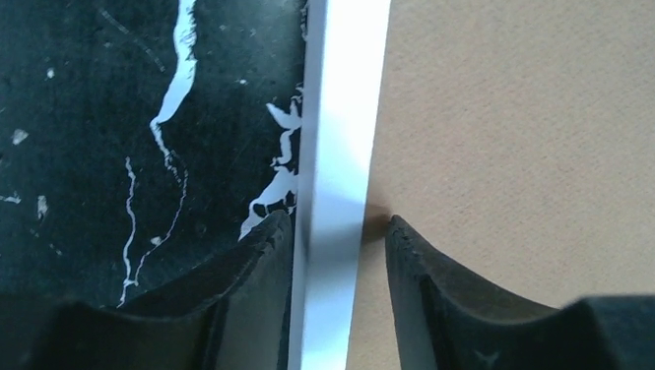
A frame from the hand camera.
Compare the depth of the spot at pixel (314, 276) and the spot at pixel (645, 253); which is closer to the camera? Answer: the spot at pixel (314, 276)
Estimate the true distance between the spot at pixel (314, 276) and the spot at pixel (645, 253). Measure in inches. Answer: 6.2 inches
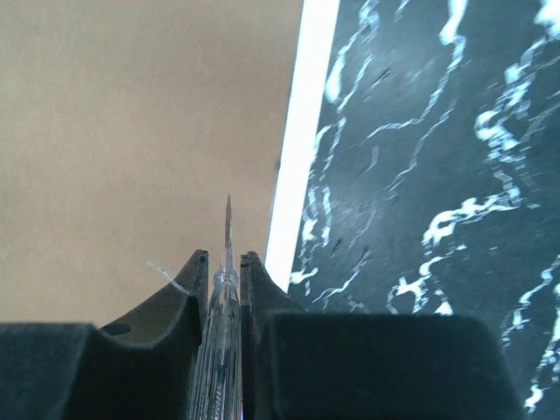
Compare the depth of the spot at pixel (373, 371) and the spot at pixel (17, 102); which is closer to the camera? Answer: the spot at pixel (373, 371)
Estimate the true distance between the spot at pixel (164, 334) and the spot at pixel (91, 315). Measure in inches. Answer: 9.8 inches
